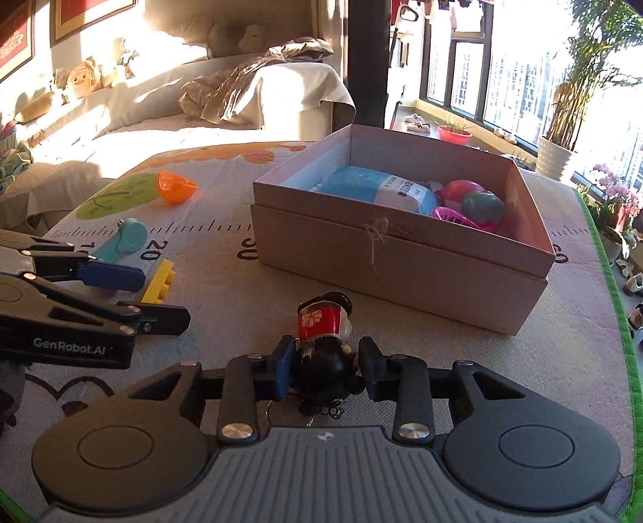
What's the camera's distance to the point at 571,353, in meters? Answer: around 0.155m
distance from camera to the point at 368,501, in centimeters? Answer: around 3.8cm
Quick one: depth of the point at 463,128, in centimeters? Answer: around 268.8cm
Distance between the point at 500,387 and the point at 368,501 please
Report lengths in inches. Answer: around 2.1in
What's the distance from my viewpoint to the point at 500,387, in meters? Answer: around 0.069m
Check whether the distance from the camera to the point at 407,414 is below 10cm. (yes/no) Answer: yes
